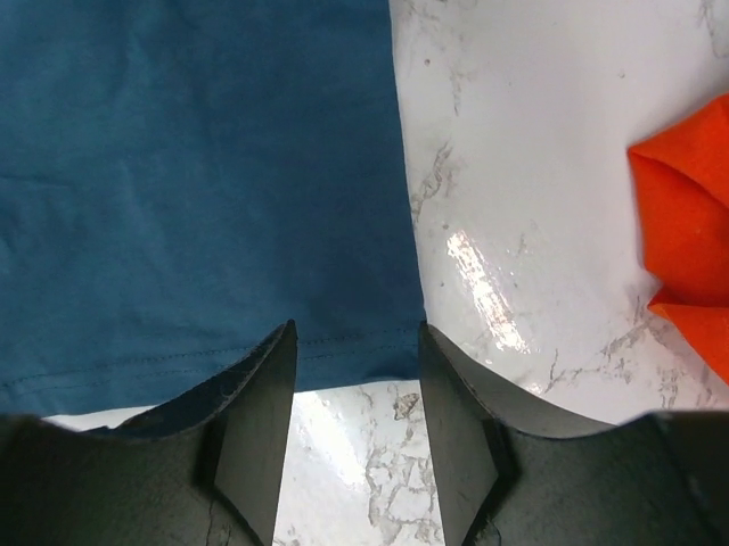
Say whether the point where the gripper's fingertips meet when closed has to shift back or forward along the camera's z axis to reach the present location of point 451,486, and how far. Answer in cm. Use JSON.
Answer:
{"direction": "back", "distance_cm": 5.3}

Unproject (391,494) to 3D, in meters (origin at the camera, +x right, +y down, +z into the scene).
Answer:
(0.012, 0.088, 0.177)

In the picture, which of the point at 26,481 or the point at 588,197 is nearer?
the point at 26,481

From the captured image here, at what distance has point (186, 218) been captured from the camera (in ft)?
0.540

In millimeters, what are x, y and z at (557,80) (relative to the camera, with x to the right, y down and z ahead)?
(67, -67, 152)

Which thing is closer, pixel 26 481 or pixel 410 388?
pixel 26 481

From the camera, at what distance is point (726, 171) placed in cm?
14.0

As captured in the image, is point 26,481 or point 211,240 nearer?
point 26,481

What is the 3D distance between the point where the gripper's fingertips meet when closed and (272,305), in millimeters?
38

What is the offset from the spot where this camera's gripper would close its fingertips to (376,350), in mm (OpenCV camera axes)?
(7, 8, 19)

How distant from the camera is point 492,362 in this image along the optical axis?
6.58 inches

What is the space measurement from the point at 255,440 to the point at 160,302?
98 mm

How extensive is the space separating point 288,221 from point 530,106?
94mm

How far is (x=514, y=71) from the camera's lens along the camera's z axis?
0.152m

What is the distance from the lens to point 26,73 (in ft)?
0.510

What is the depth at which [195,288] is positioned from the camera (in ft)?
0.550

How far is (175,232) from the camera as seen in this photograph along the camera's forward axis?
165mm

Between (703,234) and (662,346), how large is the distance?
43mm

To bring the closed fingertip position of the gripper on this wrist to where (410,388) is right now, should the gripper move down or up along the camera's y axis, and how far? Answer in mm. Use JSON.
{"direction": "down", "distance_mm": 23}

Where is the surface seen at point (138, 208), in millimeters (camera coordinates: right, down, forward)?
(-83, -24, 164)

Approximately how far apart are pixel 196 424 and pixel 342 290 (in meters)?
0.098

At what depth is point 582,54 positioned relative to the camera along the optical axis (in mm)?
151

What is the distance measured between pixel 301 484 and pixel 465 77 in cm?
16.6

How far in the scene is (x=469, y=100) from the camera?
0.155m

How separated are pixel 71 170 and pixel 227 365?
0.092 metres
